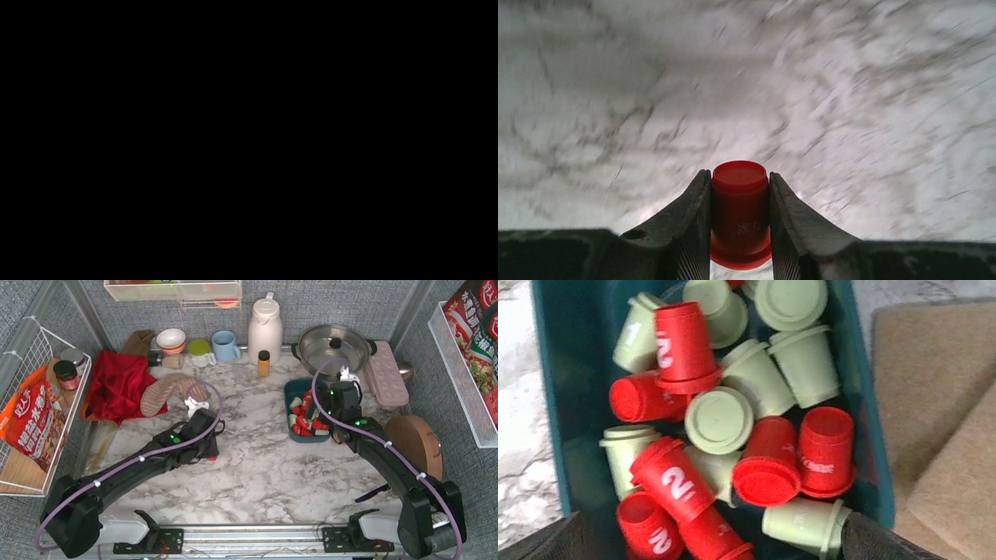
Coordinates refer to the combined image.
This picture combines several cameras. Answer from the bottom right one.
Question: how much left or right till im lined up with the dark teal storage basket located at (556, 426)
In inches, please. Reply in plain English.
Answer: In the left-right direction, the dark teal storage basket located at (556, 426) is displaced from the claw by 3.2 in to the left.

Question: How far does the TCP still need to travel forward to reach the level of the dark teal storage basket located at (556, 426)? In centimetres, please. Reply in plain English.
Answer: Depth-wise, along the approach, the dark teal storage basket located at (556, 426) lies in front of the fingers by 9.0 cm.

